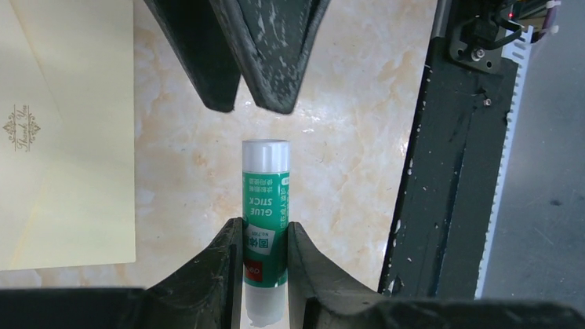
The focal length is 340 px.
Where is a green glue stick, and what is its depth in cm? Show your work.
Pixel: (264, 151)
Opposite edges: (266, 140), (266, 325)
Span in the image = 325 - 140 = 185 px
Real span: about 7.4 cm
Depth = focal length * real span / span in the image = 340 * 7.4 / 185 = 13.6 cm
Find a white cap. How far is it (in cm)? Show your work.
Pixel: (264, 302)
Opposite edges: (265, 287), (265, 325)
Span in the image = 325 - 287 = 38 px
Real span: about 1.6 cm
Depth = focal length * real span / span in the image = 340 * 1.6 / 38 = 14.3 cm
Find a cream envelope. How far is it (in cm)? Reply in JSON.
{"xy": [56, 42], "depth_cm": 26.7}
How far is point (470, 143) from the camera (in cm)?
37.4
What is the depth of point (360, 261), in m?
0.346
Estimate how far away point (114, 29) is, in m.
0.279
